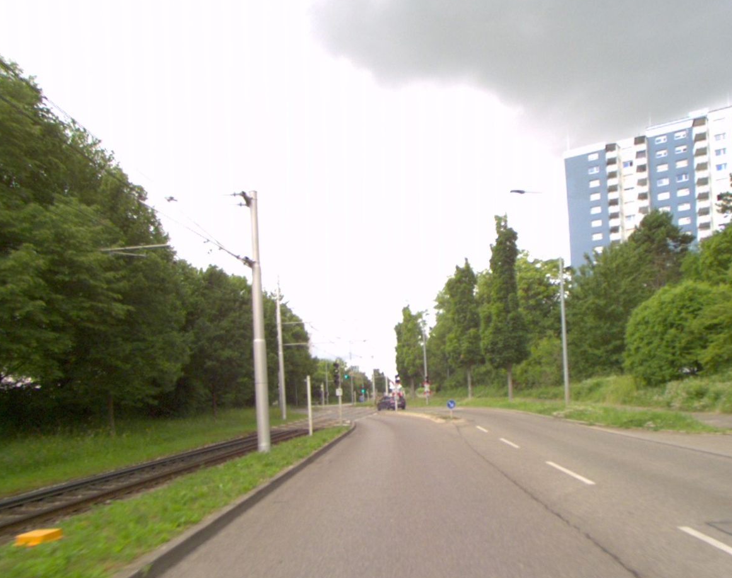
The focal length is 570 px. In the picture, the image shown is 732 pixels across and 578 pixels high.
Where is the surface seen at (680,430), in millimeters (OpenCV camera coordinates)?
(9026, 4011, 15598)

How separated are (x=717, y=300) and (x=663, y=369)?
3806 millimetres

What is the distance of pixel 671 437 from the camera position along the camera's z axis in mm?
14650

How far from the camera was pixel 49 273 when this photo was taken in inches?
833

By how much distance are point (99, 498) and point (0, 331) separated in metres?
12.3

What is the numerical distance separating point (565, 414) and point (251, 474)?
1528 centimetres

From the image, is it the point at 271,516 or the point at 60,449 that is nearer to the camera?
the point at 271,516

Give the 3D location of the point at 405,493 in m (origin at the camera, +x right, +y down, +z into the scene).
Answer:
(0.65, 3.36, 8.96)

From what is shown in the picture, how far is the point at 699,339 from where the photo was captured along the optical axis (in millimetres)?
25899

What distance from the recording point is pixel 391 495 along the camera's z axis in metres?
8.92

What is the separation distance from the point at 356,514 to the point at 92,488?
304 inches

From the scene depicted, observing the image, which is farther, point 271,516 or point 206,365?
point 206,365

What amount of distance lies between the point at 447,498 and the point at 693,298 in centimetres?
2302

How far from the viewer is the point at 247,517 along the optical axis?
25.7 feet

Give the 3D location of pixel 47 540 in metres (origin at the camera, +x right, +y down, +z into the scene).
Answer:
(-4.03, 3.18, 6.96)

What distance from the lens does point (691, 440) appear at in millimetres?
13526

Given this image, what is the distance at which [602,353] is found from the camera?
38.6m

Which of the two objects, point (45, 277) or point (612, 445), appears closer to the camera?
point (612, 445)

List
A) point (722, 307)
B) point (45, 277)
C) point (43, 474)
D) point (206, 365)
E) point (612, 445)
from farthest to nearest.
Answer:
1. point (206, 365)
2. point (722, 307)
3. point (45, 277)
4. point (43, 474)
5. point (612, 445)

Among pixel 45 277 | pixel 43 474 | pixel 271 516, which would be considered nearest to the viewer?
pixel 271 516

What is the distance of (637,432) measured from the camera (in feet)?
54.4

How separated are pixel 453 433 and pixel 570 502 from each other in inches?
522

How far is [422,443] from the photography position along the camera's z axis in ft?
58.1
